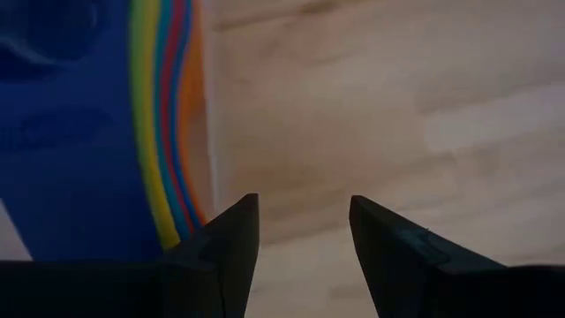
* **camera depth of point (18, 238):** 144 millimeters
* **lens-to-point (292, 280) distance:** 151 millimeters
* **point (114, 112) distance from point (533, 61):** 223 millimeters
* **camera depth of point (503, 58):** 153 millimeters
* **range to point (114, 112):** 142 millimeters
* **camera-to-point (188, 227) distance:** 148 millimeters
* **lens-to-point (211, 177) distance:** 148 millimeters
